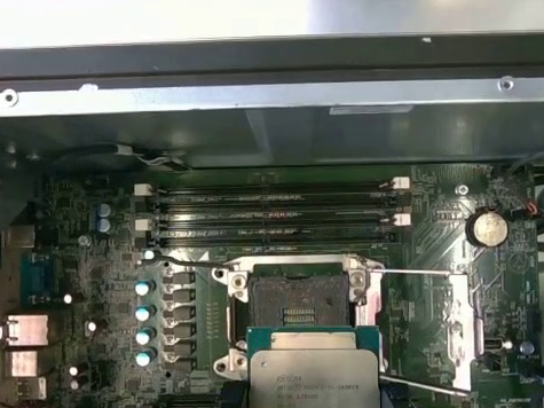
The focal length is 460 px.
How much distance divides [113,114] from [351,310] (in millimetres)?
184

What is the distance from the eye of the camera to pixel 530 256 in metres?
0.264

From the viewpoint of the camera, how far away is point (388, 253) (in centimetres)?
26.8

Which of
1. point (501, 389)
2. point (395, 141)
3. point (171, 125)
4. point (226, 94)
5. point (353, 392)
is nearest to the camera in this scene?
point (226, 94)

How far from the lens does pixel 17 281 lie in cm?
26.2

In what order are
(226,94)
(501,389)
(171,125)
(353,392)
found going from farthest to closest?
(501,389), (171,125), (353,392), (226,94)

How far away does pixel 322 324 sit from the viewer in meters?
0.264

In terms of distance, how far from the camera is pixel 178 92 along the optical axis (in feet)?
0.419

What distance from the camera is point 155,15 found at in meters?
0.303

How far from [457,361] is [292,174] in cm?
13.6

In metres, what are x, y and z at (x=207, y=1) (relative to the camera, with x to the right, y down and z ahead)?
(-0.042, -0.132, 0.303)

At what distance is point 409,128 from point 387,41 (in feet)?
0.254

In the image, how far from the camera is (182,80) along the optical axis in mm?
128

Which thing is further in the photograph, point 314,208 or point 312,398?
point 314,208

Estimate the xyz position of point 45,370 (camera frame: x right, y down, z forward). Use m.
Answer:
(-0.128, 0.094, 0.254)

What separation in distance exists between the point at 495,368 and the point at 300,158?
0.166m

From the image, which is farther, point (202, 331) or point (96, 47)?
point (202, 331)

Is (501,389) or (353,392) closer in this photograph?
(353,392)

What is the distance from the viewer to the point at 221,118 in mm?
181

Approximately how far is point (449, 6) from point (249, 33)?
13.1 cm

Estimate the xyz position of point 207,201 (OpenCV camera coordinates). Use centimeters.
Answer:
(-3.8, -0.1, 27.5)

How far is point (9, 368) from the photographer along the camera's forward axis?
0.245 meters

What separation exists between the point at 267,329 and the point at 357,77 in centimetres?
8.6
